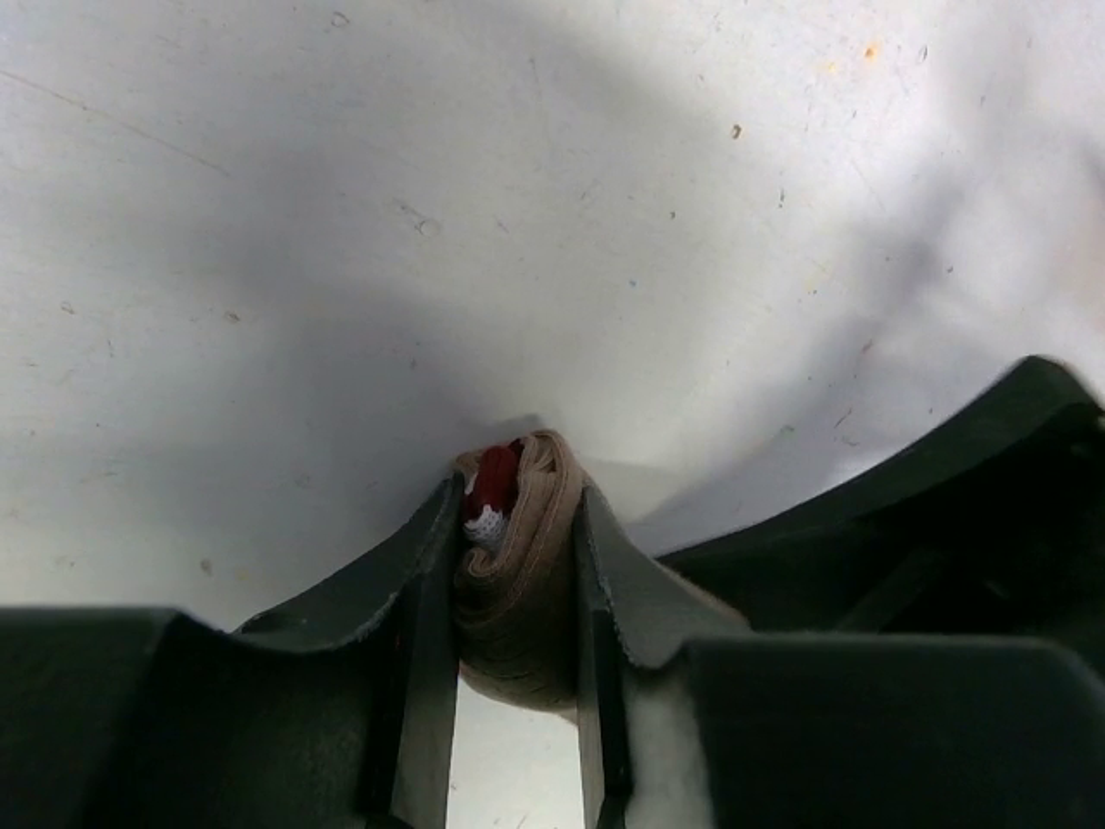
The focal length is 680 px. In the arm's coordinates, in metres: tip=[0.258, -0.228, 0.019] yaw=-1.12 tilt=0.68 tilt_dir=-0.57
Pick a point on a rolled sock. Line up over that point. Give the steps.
Rolled sock: pixel (518, 579)
Where the gripper would land: (495, 472)
Gap right in the picture ≈ -0.016 m (measured in the arm's xy plane; from this camera angle, the point appears right of the landing spot)
Gap up in the picture ≈ 0.006 m (measured in the arm's xy plane; from this camera angle, the point appears below the landing spot)
Picture right, in the arm's axes = (cos(yaw), sin(yaw)) = (cos(-1.12), sin(-1.12)) = (0.436, -0.900)
Picture up, in the arm's axes = (-sin(yaw), cos(yaw)) = (0.900, 0.436)
Move = gap right × picture right + gap up × picture up = -0.016 × (0.436, -0.900) + 0.006 × (0.900, 0.436) = (-0.002, 0.017) m
New position = tip + move = (0.258, -0.228) + (-0.002, 0.017) = (0.256, -0.211) m
Length of the move = √((-0.002)² + 0.017²) = 0.017 m
Lined up before moving (within 0.02 m)? 0.017 < 0.02, so yes
